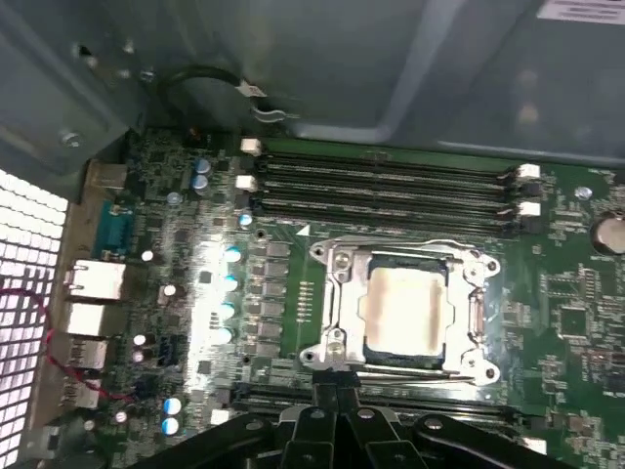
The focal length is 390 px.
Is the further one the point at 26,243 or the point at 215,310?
the point at 215,310

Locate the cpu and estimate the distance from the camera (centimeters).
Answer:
[405, 308], 20.1 centimeters

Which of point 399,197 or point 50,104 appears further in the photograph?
point 399,197

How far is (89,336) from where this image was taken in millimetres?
189

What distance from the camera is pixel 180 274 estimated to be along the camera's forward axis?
0.211m

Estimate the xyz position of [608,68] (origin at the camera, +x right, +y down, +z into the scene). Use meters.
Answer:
(0.112, -0.064, 0.144)

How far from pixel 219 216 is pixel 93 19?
0.108 m

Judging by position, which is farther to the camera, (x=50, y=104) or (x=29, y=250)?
(x=29, y=250)

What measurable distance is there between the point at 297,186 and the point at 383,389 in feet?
0.390

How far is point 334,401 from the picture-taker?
128mm

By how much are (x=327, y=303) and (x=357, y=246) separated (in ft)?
0.115

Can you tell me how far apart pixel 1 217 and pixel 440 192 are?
0.204 m

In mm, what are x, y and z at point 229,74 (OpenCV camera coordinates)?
(-37, -74, 172)

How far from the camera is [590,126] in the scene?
7.31 inches

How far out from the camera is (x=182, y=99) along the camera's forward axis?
18.8 cm

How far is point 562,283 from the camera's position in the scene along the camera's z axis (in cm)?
21.3

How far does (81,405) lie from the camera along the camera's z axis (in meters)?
0.185

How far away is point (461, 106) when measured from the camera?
179 mm
